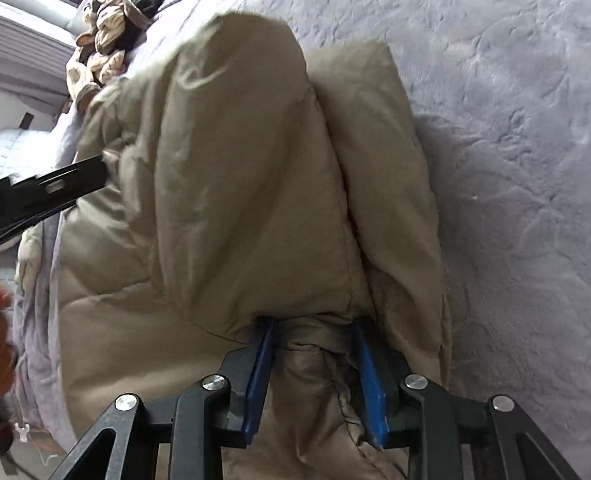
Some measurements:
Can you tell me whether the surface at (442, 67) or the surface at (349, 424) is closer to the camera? the surface at (349, 424)
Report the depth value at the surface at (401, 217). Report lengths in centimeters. 9.9 cm
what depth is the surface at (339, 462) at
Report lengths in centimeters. 9.6 cm
